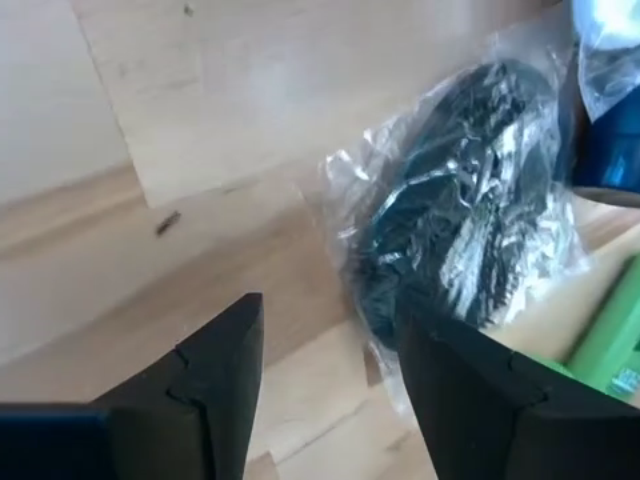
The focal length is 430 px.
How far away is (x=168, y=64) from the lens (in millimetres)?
82

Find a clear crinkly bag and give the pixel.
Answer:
(460,254)

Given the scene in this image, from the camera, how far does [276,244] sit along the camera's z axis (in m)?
0.11

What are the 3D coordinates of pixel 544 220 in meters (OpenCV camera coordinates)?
(0.079, -0.007, 0.159)

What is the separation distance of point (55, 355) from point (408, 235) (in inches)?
3.69

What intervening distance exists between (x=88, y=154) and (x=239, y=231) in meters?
0.04

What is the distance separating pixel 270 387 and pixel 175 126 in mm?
77

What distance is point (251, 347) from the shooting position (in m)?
0.09

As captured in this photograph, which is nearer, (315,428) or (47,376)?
(47,376)

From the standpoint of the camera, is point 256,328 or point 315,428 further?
point 315,428

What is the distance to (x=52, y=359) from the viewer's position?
0.09 meters

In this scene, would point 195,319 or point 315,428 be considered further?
point 315,428

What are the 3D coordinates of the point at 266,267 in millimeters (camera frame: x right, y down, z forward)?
(-14, 7, 110)

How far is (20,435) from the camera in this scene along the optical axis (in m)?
0.03

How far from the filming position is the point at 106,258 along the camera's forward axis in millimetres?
87

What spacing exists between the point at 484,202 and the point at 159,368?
0.351 feet

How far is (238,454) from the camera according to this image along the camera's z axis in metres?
0.08

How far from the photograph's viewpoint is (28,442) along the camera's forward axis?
3.4cm
